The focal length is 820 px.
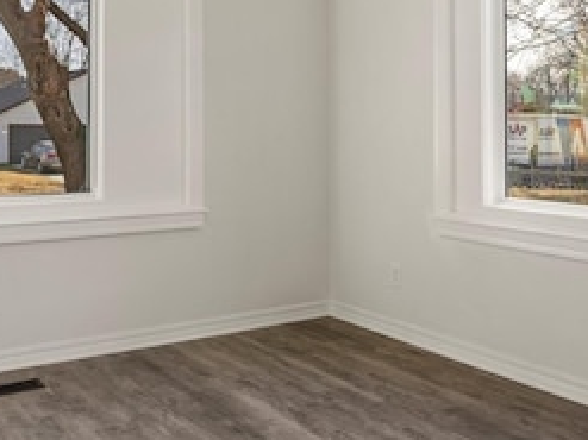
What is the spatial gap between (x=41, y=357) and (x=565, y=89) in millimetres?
2891

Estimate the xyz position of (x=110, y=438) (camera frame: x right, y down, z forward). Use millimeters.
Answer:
(-721, 844, 3307)

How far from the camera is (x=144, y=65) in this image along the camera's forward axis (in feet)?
14.5

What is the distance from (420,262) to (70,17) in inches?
91.0

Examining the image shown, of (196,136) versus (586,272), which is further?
(196,136)

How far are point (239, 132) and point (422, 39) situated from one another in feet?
3.92

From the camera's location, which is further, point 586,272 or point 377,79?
point 377,79

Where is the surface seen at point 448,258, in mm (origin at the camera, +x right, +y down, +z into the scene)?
(806, 186, 4363)

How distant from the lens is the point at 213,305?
15.7ft

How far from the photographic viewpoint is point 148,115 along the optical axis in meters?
4.47

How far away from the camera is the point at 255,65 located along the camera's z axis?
15.8ft

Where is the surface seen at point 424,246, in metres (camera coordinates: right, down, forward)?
(0.70, 0.13, 4.50)

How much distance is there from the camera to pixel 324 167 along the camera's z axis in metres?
5.17

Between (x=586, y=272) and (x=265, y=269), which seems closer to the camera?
(x=586, y=272)

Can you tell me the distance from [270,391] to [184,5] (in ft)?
7.05

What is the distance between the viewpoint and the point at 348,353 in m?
4.43

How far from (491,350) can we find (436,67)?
1.46 meters

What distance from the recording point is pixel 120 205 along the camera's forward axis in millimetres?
4428

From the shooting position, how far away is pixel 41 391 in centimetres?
381

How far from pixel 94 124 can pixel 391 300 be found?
194cm

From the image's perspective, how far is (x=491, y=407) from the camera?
3.66 metres
